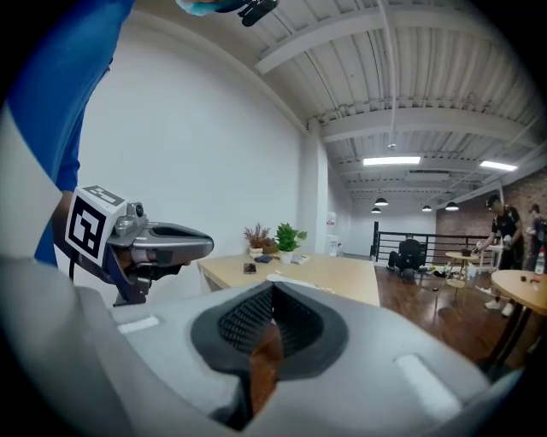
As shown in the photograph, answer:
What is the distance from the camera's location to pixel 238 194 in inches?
41.85

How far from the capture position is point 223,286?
55.0 cm

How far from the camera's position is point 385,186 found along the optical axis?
3.841 metres

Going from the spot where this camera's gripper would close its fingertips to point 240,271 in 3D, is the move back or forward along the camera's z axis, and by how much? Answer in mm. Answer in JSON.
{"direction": "forward", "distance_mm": 590}

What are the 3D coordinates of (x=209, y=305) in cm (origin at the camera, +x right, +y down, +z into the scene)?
(-3.9, 5.3, 6.4)

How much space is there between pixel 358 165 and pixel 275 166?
311.8 centimetres

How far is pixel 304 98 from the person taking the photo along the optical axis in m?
1.572

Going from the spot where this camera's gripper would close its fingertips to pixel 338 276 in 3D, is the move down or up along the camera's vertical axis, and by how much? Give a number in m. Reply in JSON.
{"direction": "down", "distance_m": 0.303}

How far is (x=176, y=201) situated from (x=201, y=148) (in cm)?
41.2

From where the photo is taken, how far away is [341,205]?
4.199 m

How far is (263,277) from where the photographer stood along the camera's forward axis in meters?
0.647

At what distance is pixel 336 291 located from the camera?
20.29 inches

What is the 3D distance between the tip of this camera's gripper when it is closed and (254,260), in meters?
0.878

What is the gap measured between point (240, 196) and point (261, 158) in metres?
0.486

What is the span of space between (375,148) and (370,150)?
0.466ft

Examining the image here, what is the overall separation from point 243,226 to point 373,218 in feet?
18.619

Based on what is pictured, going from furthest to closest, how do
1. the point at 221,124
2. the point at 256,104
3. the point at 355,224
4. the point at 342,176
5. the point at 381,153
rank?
the point at 355,224 > the point at 342,176 > the point at 381,153 > the point at 256,104 > the point at 221,124

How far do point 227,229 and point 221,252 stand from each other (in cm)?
19.0

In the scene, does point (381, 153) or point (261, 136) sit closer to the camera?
point (261, 136)

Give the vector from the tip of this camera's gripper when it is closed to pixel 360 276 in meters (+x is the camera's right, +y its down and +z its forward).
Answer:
(0.526, 0.312, 0.554)

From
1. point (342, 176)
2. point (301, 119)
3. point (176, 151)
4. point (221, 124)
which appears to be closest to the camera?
point (176, 151)

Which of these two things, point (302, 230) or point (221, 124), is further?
point (302, 230)

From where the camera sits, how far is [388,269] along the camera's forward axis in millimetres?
2483

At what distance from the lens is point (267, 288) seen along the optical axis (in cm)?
9.5

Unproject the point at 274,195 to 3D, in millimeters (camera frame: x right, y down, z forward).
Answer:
(-2, -242, 1447)

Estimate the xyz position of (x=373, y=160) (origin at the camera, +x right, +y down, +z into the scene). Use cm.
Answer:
(194.2, -110.8, 204.9)
